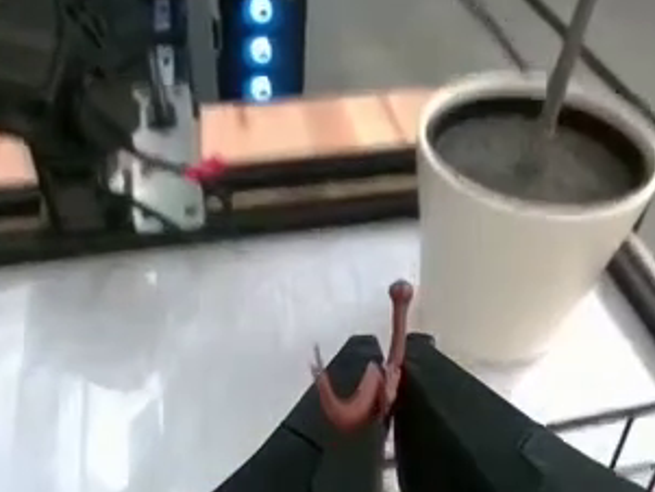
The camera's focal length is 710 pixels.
Checking pixel (638, 133) against pixel (310, 183), the one with less depth is pixel (638, 133).
Between pixel (166, 331) and pixel (475, 244), the one that comes first in depth is pixel (475, 244).
Ranking pixel (314, 355) and pixel (223, 183) by depth, the farther comes out as pixel (223, 183).
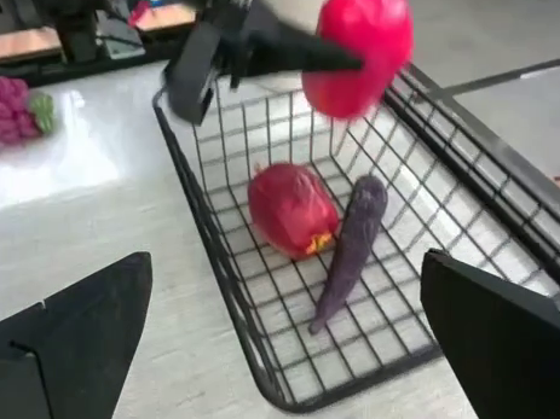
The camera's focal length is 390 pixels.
Checking the red-orange fruit at pixel (288, 209) against pixel (7, 137), the one with less depth is the red-orange fruit at pixel (288, 209).
Between pixel (200, 332) and pixel (529, 9), the one that comes first in depth is pixel (200, 332).
Ranking pixel (109, 289) and the dark eggplant at pixel (351, 243) by depth, the farther comes out as the dark eggplant at pixel (351, 243).
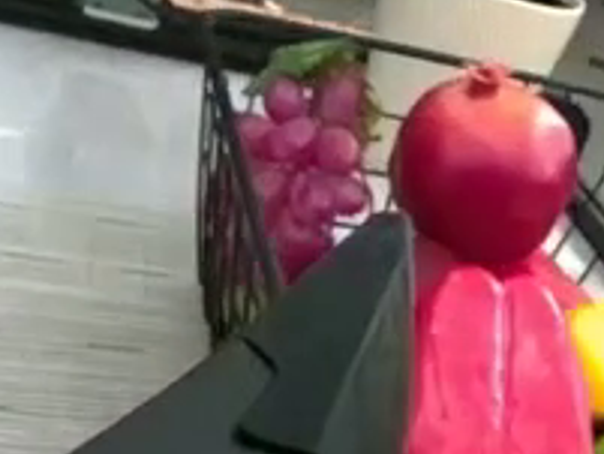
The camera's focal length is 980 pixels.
Checking pixel (485, 187) against the white plant pot at pixel (473, 1), the one with less depth is pixel (485, 187).
Between the pomegranate at pixel (488, 160) and pixel (422, 67), the one that comes first in depth is the pomegranate at pixel (488, 160).
Ranking pixel (485, 130) and pixel (581, 425) by depth, the farther comes out as pixel (485, 130).
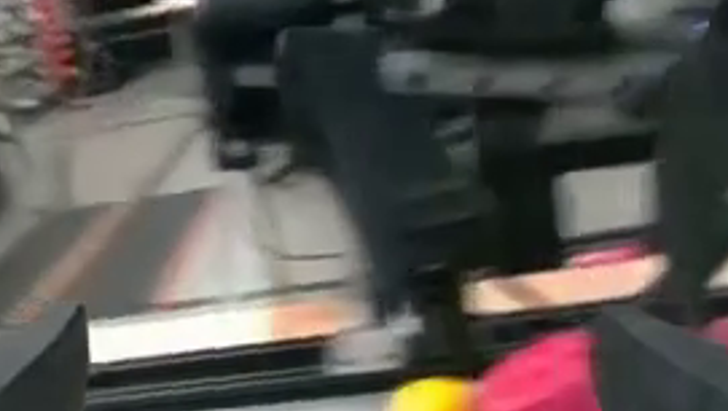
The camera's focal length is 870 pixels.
Checking pixel (503, 17) against the peppers at pixel (527, 409), the one with less depth is pixel (503, 17).
Between pixel (237, 369) and pixel (501, 396), the one that comes first in depth is pixel (501, 396).
Ranking pixel (533, 216) and pixel (578, 65) by depth, the farther comes out as pixel (533, 216).
